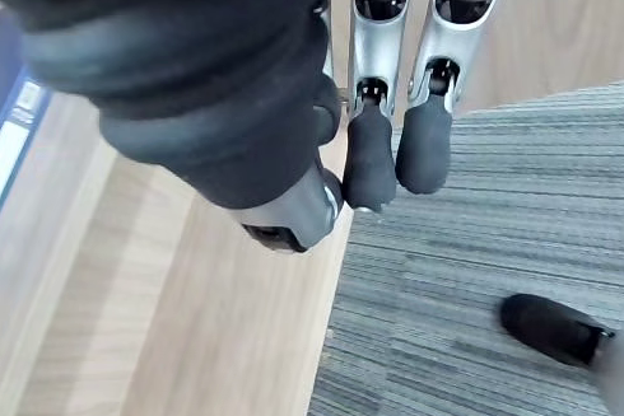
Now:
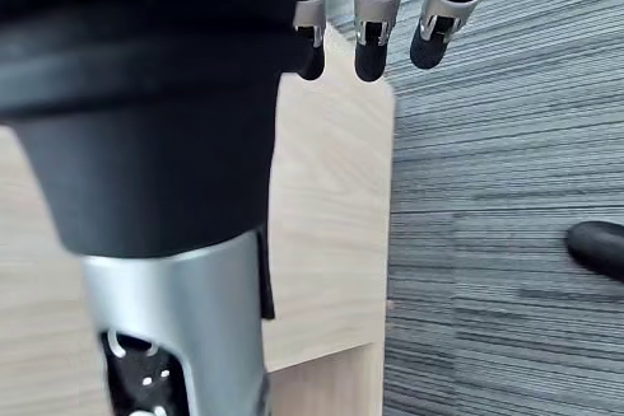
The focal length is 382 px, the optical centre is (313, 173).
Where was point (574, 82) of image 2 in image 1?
[540, 149]
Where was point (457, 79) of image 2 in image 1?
hidden
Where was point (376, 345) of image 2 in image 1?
[307, 372]
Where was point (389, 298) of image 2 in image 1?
[330, 327]
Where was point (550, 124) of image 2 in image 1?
[511, 185]
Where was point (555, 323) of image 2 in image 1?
[482, 381]
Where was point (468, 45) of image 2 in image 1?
hidden
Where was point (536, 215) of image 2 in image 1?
[483, 271]
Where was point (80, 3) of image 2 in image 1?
on the gripper
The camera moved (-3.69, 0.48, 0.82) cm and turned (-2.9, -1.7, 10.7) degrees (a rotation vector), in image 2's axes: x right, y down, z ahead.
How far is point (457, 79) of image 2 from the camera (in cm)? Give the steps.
Match in image 1: hidden, so can't triangulate
Estimated depth ≈ 68.0 cm
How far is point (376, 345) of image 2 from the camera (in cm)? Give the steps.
Match in image 1: (307, 372)
Lens distortion: small
Without the rotation = (307, 372) rotated by (2.9, 1.7, -10.7) degrees = (353, 345)
Shift in x = 353 - 376 = -23 px
Pixels from centre = 353 - 313 = 40 px
Depth = (focal length · move right - pixels from centre · move ahead) / shift = (382 · (-3.69) - 40 · 0.82) / (-23) = (-1409.58 - 32.8) / (-23) = -1442.38 / (-23) = 62.7 cm
